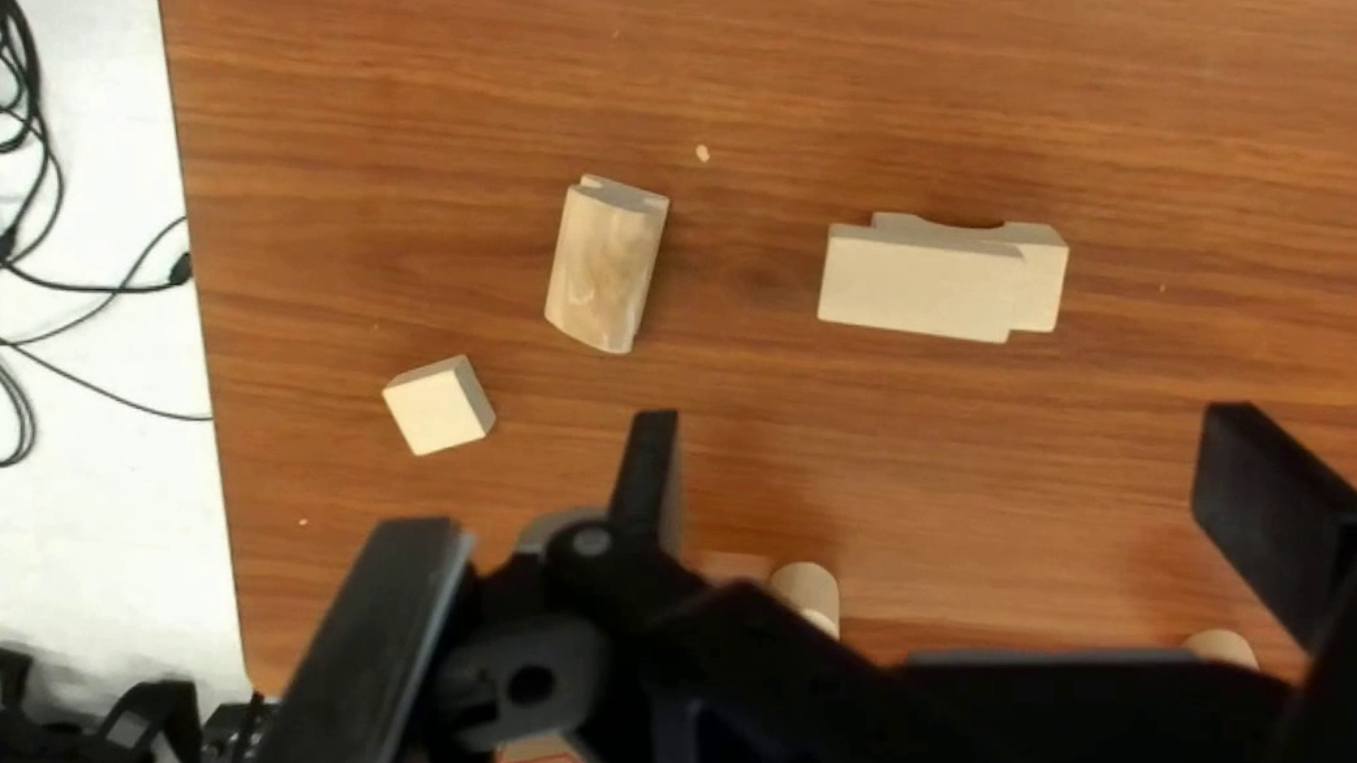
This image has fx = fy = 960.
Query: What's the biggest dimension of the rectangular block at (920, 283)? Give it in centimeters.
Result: 5.9
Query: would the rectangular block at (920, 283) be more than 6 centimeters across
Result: No
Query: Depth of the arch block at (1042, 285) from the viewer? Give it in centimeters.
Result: 30.6
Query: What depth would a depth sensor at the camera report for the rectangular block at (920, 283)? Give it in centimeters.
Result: 29.7
